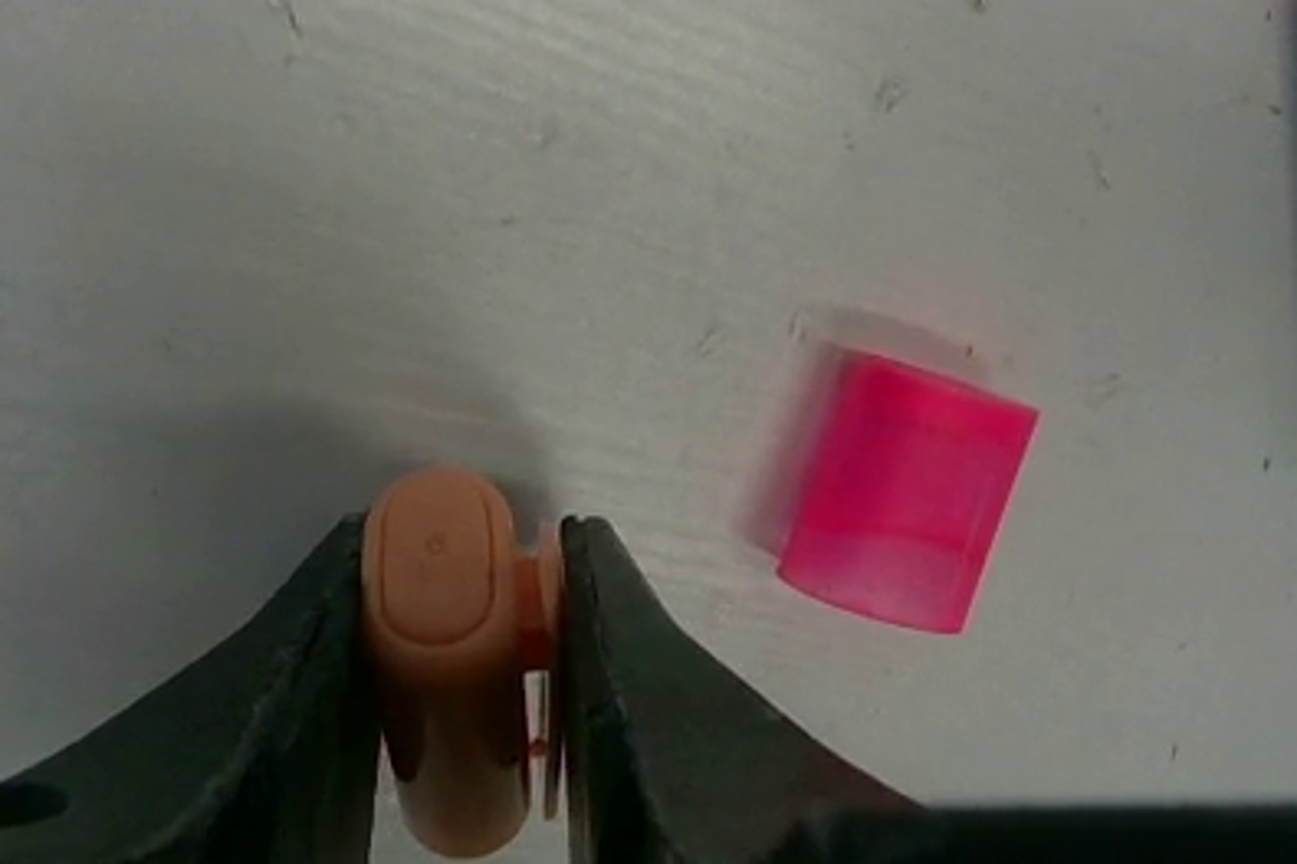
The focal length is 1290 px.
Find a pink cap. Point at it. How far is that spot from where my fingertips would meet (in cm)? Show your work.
Where the fingertips would meet: at (494, 544), depth ≈ 14.8 cm
Pink cap: at (914, 468), depth ≈ 15.4 cm
Ahead = object depth - fingertip depth = 15.4 - 14.8 = 0.6 cm
Right of the fingertips ≈ 5.0 cm
Down from the fingertips ≈ -0.8 cm
Total distance = √(ahead² + right² + down²) = √(0.6² + 5.0² + (-0.8)²) = 5.1 cm
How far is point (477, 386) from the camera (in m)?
0.15
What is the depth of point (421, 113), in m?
0.14
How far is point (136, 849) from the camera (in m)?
0.06
